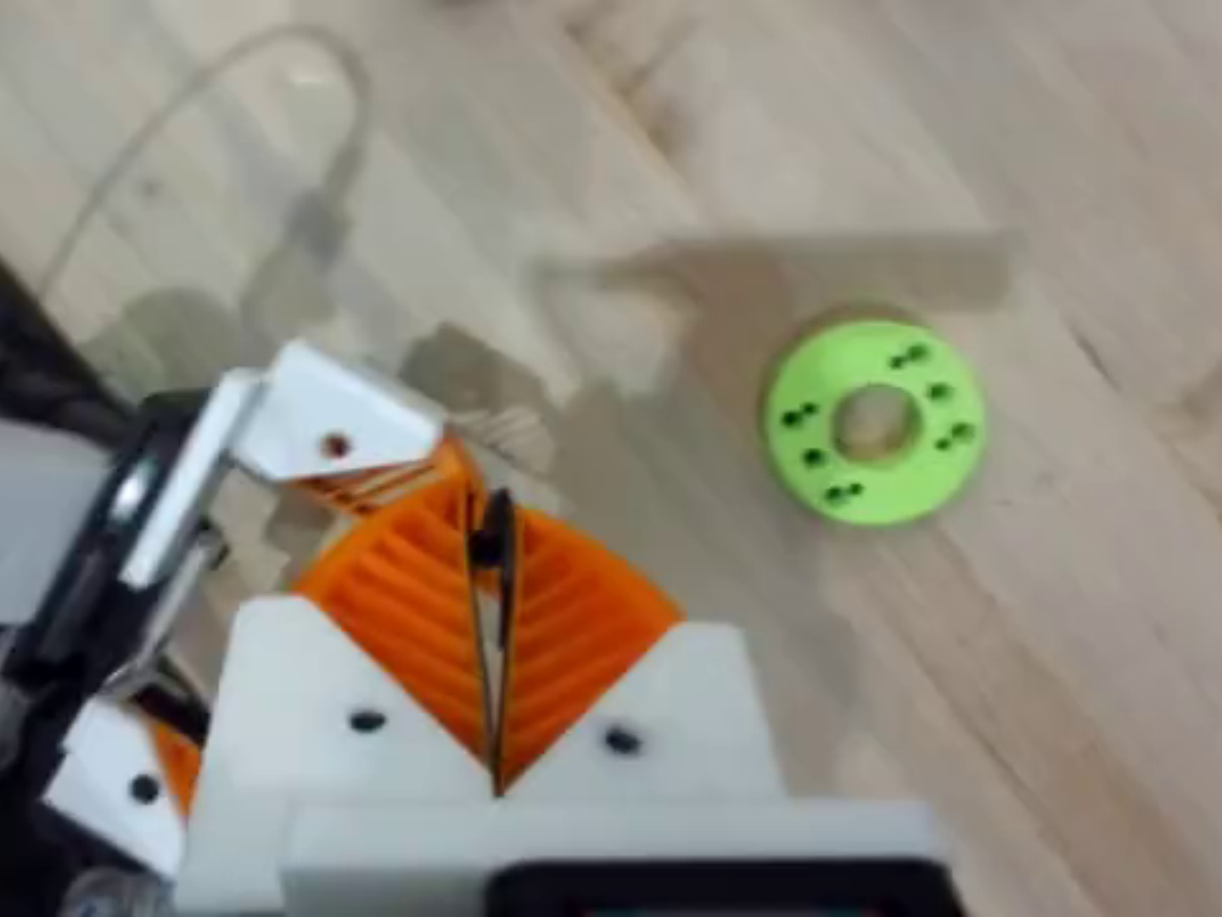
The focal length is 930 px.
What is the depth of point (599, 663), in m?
0.15
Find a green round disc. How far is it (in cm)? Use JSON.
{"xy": [887, 487], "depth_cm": 40.1}
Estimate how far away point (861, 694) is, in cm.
44.0
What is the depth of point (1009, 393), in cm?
40.6
